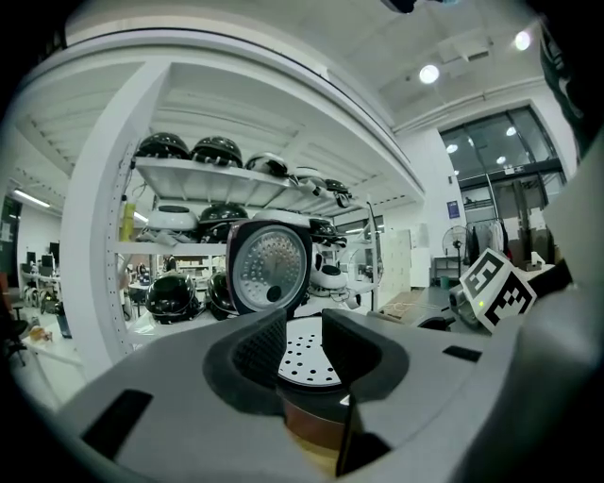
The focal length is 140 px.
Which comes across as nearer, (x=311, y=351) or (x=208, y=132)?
(x=311, y=351)

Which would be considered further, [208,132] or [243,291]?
[208,132]

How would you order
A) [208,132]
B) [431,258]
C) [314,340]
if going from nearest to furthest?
[314,340] → [208,132] → [431,258]

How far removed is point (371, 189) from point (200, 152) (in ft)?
11.840

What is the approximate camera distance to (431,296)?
7.564ft

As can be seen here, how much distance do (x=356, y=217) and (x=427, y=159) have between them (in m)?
3.095

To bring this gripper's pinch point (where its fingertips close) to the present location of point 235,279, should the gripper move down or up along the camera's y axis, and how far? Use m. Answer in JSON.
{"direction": "down", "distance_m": 0.035}

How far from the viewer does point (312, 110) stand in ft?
3.376

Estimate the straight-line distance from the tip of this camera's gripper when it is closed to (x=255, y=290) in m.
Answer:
0.259

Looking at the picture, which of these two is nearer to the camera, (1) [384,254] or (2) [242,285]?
(2) [242,285]

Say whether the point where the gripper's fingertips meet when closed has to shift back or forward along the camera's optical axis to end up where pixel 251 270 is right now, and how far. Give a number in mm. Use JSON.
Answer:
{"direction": "forward", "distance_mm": 208}

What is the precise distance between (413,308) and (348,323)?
3.048 meters

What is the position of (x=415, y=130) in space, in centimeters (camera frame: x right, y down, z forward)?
(360.1, -349.5, 321.0)

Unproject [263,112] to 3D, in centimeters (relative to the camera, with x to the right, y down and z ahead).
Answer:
(-42.9, -136.4, 121.2)

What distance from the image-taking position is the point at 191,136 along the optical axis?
1.285m

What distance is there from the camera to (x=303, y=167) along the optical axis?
100.4cm

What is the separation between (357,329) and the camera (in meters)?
0.074

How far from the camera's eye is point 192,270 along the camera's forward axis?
4.135m

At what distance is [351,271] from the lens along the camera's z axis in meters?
5.136

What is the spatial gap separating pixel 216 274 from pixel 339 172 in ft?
8.601

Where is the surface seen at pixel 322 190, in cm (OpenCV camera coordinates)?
(12.6, -33.1, 93.0)

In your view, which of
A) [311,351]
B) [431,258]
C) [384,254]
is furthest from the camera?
[384,254]

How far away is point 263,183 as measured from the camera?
813 millimetres

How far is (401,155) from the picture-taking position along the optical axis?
79.13 inches

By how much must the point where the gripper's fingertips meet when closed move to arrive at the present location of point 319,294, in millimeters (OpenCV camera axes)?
(117, 389, 976)

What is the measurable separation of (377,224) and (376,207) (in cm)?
62.0

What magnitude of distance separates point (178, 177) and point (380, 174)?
3133 millimetres
